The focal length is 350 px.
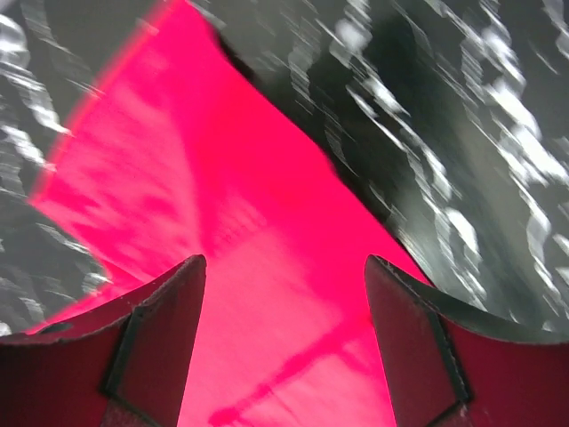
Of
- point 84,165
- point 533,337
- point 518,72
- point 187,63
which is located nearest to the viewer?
point 533,337

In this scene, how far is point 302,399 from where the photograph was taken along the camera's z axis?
0.289 meters

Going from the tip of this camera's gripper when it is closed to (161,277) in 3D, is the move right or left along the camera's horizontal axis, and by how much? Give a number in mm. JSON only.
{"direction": "left", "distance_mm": 40}

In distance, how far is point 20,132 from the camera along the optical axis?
268mm

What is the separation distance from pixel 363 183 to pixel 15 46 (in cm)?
26.6

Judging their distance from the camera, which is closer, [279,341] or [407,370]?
[407,370]

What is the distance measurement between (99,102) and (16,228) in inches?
5.68

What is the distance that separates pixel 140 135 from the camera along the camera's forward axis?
0.811ft

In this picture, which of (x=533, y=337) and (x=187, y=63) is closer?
(x=533, y=337)

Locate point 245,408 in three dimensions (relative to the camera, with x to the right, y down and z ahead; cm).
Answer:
(-3.7, 16.9, 30.5)

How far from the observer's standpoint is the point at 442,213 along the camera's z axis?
0.224 metres

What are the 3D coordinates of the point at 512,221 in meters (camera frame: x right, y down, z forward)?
(0.141, 0.002, 0.217)

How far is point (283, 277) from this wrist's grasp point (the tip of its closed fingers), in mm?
113

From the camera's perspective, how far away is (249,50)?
0.217 meters

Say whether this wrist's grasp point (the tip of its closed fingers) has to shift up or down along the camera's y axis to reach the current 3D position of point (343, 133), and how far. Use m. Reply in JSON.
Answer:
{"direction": "up", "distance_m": 0.072}

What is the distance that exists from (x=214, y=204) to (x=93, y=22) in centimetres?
14.6

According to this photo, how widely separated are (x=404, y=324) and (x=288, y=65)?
0.174m

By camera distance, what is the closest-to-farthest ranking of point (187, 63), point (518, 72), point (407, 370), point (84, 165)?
point (407, 370)
point (518, 72)
point (187, 63)
point (84, 165)

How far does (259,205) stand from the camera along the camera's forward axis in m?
0.246

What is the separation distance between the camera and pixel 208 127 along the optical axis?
236mm

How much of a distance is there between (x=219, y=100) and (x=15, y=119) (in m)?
0.169

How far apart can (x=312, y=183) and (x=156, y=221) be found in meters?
0.123

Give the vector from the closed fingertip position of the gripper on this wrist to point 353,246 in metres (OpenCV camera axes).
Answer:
(0.047, 0.001, 0.093)

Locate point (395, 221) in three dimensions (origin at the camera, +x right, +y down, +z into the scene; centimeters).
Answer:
(7.1, 0.2, 23.1)

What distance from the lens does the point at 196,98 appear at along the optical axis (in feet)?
0.760

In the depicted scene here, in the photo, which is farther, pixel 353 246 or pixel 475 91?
pixel 353 246

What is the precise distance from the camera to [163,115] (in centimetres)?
23.9
